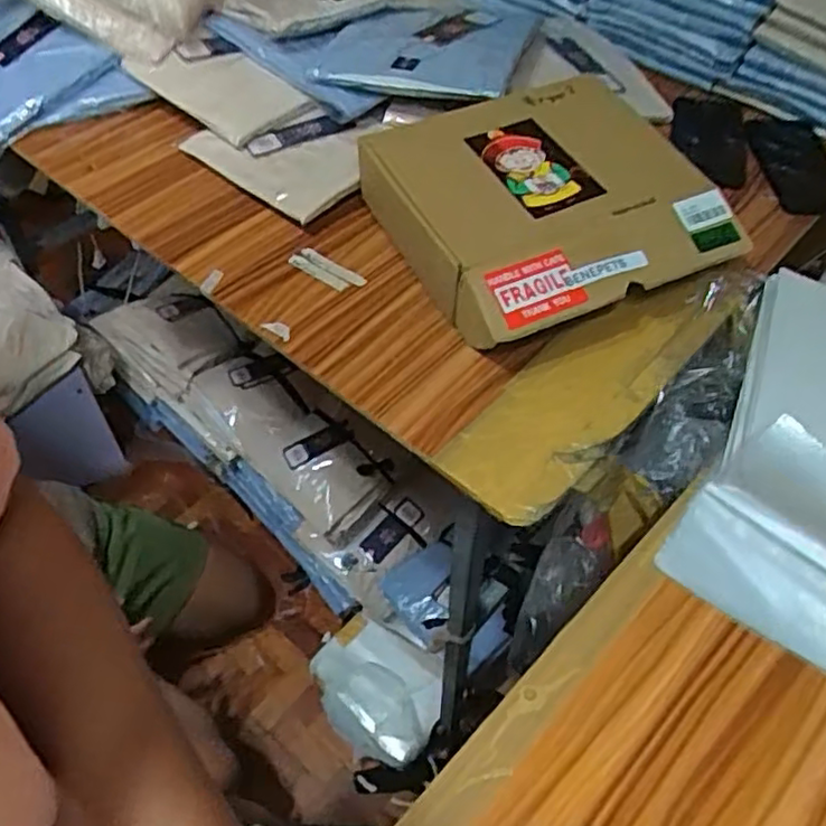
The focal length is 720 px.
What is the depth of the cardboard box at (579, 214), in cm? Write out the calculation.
Endpoints: (401, 257), (681, 153)
Real span ≈ 27.9 cm
Span in pixels = sqrt((681 - 401)^2 + (257 - 153)^2) = 299 px
Distance from the camera = focal length * real span / span in pixels = 720 * 27.9 / 299 = 67.2 cm
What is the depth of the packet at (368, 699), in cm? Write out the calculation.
Endpoints: (310, 661), (434, 724)
Real span ≈ 23.8 cm
Span in pixels = sqrt((434 - 310)^2 + (724 - 661)^2) = 139 px
Distance from the camera = focal length * real span / span in pixels = 720 * 23.8 / 139 = 123.3 cm
